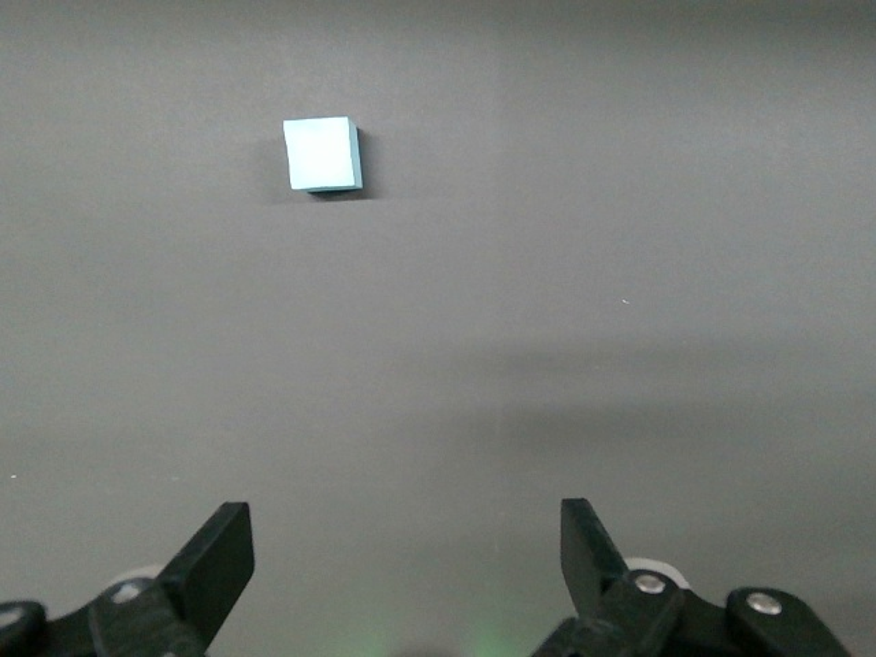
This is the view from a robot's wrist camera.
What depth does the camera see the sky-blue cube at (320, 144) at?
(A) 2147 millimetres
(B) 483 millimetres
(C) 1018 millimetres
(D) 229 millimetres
(B) 483 millimetres
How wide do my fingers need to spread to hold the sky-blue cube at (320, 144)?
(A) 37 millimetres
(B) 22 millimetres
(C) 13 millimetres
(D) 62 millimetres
(D) 62 millimetres
